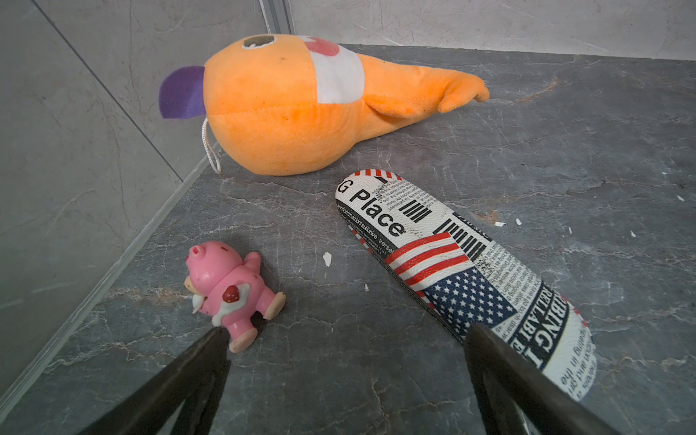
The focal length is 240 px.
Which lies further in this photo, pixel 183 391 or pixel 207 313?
pixel 207 313

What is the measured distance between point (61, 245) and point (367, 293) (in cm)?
25.6

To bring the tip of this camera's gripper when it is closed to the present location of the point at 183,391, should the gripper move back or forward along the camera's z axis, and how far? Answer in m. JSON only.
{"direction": "back", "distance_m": 0.023}

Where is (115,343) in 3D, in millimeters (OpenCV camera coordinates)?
(-144, 79, 152)

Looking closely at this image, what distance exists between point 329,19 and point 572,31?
0.320 m

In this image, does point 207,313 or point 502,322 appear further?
point 207,313

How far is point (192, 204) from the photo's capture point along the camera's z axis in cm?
21.1

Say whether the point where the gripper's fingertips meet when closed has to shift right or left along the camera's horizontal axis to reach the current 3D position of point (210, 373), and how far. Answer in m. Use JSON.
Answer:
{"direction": "left", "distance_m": 0.048}

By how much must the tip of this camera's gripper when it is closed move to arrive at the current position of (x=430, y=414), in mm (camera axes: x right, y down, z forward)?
(42, 45, 25)

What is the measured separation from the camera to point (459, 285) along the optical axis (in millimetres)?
124

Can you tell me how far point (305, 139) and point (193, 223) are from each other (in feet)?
0.384

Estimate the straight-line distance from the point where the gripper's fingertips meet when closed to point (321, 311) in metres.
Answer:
0.060

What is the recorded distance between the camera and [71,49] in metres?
0.188

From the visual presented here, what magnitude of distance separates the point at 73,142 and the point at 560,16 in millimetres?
530

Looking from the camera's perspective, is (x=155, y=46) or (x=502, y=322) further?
(x=155, y=46)

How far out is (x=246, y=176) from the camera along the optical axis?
225mm

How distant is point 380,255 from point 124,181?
0.855ft

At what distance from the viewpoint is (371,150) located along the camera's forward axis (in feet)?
0.760

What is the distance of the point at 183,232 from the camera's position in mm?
195

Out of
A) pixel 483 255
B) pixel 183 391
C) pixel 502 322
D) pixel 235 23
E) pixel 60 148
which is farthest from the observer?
pixel 235 23

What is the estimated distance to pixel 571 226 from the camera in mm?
172

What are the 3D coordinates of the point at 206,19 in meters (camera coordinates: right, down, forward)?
(-0.166, -0.209, 0.287)

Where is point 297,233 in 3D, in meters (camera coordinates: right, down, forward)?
(-0.038, 0.018, 0.186)

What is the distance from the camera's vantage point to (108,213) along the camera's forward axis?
23.0 cm

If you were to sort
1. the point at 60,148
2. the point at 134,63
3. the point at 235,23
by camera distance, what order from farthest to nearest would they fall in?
1. the point at 235,23
2. the point at 134,63
3. the point at 60,148

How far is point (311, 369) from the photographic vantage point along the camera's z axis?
0.445ft

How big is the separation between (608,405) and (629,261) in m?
0.087
